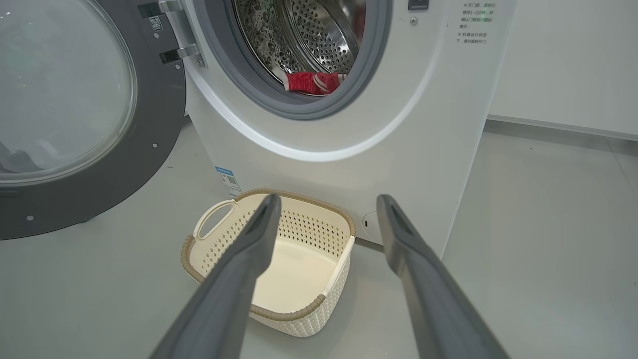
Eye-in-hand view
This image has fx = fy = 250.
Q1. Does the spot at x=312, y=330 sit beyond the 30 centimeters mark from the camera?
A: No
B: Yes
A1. B

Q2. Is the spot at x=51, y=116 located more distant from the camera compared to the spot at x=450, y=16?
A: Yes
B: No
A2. A

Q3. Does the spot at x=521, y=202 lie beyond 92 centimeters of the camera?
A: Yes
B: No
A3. B

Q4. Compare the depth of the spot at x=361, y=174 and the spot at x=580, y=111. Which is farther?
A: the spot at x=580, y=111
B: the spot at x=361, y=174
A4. A

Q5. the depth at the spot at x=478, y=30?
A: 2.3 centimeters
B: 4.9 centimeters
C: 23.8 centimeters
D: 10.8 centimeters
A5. C

